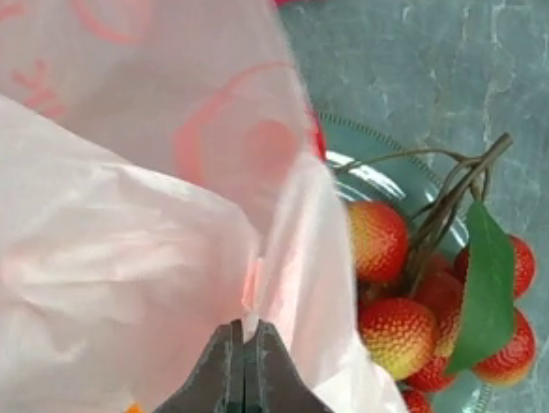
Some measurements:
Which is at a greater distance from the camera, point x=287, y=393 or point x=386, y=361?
When point x=287, y=393 and point x=386, y=361 are compared by camera distance, the farther is point x=386, y=361.

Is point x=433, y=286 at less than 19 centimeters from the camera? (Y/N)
N

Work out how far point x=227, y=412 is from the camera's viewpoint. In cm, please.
The estimated depth of point x=227, y=412 from the camera is 9.9 centimeters.

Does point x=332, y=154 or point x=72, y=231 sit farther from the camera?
Between point x=332, y=154 and point x=72, y=231, the one lying at greater depth is point x=332, y=154.

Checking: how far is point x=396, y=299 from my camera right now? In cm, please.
In this image, the depth of point x=396, y=299 is roughly 33.7 centimeters.

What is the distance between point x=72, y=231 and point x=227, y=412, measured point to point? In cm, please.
Point x=72, y=231 and point x=227, y=412 sit about 9.5 centimeters from each other.

